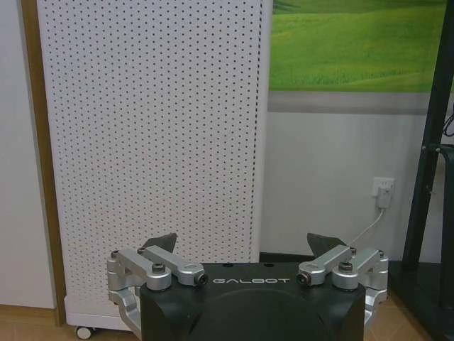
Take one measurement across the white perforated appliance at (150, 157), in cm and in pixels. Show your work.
True size ≈ 53.6 cm
Edges: (53, 157), (262, 157)
Size in the image = 262 − 53 = 209 px
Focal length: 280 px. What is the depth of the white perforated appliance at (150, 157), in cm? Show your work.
Distance = focal length × true size ÷ size in the image = 280 × 53.6 ÷ 209 = 71.8 cm
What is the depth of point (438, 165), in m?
1.116
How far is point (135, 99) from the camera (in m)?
0.667
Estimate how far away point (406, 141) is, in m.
1.115
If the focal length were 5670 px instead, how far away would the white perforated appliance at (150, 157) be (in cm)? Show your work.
Distance = focal length × true size ÷ size in the image = 5670 × 53.6 ÷ 209 = 1454.1 cm
